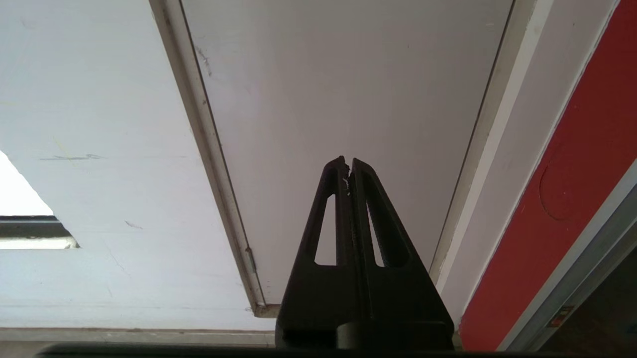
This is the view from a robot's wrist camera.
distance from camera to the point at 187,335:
1139 mm.
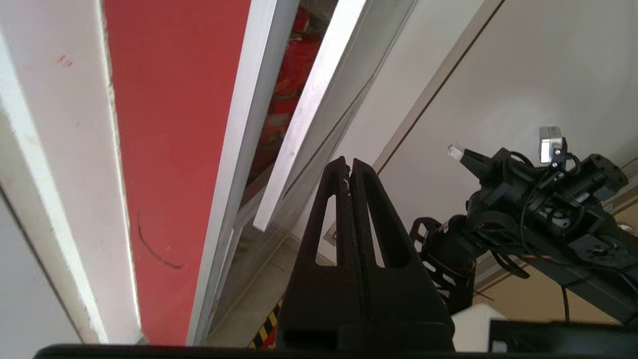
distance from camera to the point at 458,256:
577 mm.
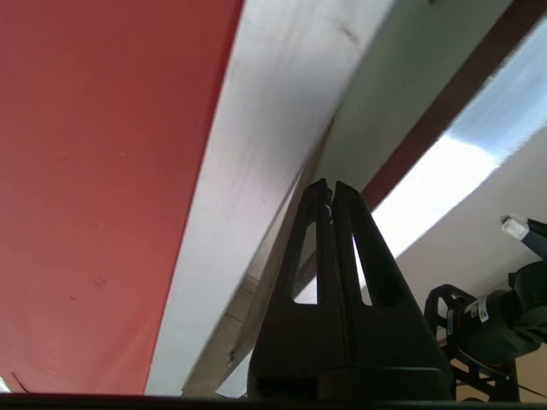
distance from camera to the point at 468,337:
474 mm.
